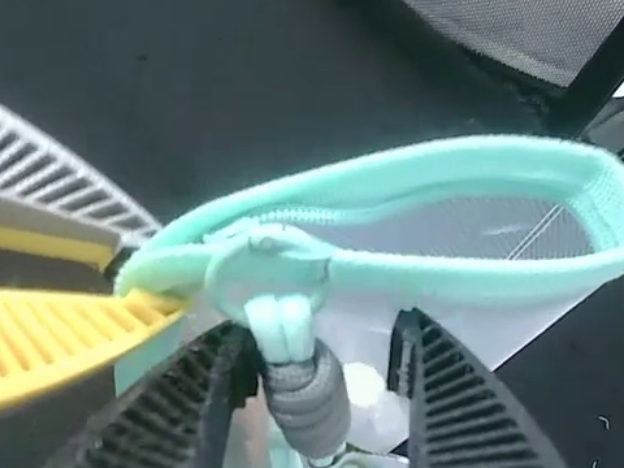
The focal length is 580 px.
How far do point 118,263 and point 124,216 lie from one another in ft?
0.05

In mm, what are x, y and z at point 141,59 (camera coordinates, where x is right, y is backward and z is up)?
(-116, -408, 118)

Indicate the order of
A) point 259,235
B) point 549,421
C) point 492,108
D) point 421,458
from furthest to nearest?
1. point 492,108
2. point 549,421
3. point 259,235
4. point 421,458

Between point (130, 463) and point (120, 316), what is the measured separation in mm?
41

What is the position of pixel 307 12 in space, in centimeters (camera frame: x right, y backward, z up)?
(-0.3, -47.3, 17.5)

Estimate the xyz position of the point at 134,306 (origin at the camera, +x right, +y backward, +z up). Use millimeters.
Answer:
(-38, -125, -15)

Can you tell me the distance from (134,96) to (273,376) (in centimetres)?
31.0

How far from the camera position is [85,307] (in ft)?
0.38

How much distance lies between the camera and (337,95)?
43.0cm

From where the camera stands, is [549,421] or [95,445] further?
[549,421]

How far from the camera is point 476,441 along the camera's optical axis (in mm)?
87

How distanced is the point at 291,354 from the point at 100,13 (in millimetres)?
377

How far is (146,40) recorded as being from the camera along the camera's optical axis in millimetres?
416

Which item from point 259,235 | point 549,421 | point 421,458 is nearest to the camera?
point 421,458

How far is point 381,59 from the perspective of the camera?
0.46m

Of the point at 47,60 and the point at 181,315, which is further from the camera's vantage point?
the point at 47,60

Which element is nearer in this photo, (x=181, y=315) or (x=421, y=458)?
(x=421, y=458)

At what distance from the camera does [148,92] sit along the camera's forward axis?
0.39 meters

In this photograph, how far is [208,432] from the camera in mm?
96

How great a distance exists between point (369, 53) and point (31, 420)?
344 mm

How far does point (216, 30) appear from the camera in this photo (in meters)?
0.44

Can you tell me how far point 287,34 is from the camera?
45.4 cm

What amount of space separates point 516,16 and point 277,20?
0.748 ft
